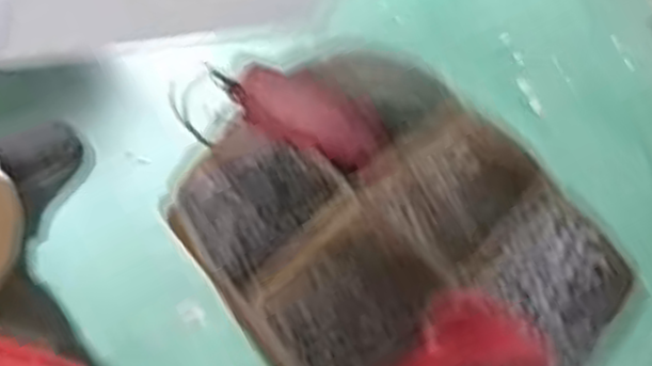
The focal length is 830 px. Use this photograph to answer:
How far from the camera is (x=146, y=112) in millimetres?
1329

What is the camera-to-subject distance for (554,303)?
732mm

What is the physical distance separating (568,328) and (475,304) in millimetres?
98

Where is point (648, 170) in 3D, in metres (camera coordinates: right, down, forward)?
(0.502, -0.019, 1.239)

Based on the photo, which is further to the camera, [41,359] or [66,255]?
[66,255]

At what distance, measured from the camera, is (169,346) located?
1.26m

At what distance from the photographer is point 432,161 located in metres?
0.81

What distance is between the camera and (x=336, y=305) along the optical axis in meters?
0.78

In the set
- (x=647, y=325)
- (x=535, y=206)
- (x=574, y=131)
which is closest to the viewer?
(x=535, y=206)

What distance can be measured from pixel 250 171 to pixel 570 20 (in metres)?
0.74

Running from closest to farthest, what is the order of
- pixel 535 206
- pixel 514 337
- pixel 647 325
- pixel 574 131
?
pixel 514 337 → pixel 535 206 → pixel 647 325 → pixel 574 131

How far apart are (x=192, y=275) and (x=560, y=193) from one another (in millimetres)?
691

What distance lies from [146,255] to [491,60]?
0.63 m

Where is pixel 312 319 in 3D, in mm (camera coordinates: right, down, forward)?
(-11, 126, 780)

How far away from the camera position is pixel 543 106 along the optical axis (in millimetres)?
1307

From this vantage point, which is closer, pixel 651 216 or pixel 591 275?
pixel 591 275

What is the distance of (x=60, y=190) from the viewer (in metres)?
1.32

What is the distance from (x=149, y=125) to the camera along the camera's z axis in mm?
1326

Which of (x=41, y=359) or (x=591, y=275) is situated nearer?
(x=591, y=275)

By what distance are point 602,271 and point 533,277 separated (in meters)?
0.06

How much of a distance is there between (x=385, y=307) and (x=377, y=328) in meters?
0.02

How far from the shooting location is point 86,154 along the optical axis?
132.3 cm

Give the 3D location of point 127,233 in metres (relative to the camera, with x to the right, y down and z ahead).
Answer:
(-0.298, 0.075, 1.313)
